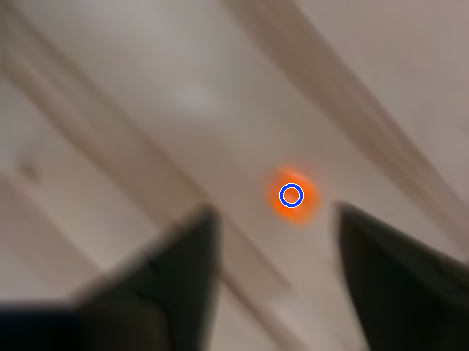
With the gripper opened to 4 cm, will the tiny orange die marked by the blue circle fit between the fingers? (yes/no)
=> yes
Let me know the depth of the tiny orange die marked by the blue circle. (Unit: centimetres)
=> approximately 14.8 cm
